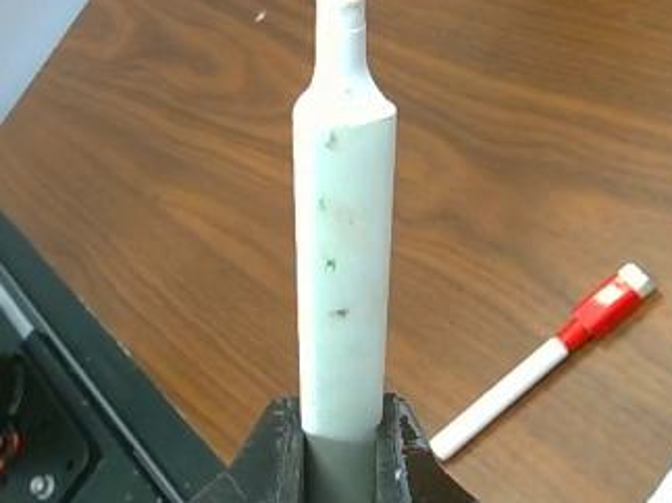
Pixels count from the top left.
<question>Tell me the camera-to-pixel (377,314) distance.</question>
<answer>around 0.117 m</answer>
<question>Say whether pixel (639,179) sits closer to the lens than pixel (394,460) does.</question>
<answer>nope</answer>
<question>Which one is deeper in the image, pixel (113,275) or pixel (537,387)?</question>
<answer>pixel (113,275)</answer>
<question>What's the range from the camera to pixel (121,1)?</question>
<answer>around 0.665 m</answer>
